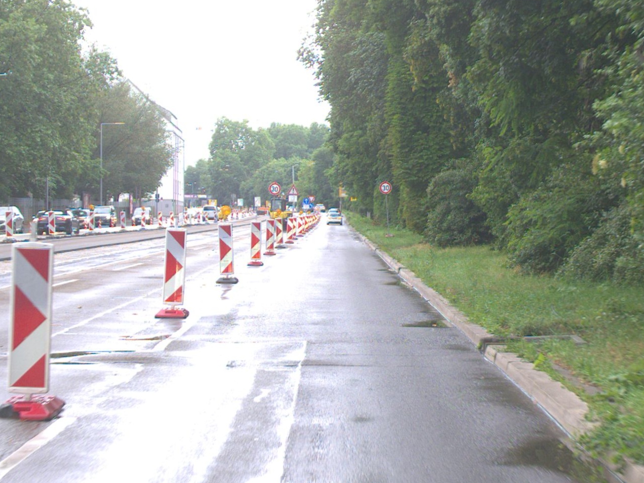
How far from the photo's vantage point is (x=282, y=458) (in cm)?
1109

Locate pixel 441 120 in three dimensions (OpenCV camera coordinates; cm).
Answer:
(439, -439, 6346)

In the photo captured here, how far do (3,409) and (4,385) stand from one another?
1.84 metres

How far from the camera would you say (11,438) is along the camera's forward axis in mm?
12262

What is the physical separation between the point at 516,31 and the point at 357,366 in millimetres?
13284

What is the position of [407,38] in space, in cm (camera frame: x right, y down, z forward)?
(311, -733, 6300)

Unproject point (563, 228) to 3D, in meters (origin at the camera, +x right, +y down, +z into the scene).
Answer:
(4.29, -0.23, 30.78)

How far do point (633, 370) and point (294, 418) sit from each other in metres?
3.44

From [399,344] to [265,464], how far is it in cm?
969

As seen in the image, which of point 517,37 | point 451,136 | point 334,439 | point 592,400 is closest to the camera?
point 334,439

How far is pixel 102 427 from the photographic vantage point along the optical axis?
12.2 meters

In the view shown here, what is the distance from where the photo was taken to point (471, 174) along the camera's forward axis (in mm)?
57485

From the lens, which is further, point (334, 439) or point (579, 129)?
point (579, 129)

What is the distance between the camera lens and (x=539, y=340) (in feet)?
62.8

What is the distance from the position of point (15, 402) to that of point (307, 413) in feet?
7.31

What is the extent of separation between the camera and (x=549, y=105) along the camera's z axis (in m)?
31.3

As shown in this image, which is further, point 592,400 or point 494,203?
point 494,203

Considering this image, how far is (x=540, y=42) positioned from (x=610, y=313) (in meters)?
11.5

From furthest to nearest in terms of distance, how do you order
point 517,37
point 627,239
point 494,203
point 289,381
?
1. point 494,203
2. point 517,37
3. point 627,239
4. point 289,381

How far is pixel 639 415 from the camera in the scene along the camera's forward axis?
11538 mm

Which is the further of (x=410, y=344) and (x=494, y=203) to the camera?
(x=494, y=203)

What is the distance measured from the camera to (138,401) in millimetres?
13811

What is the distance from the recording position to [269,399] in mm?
14098
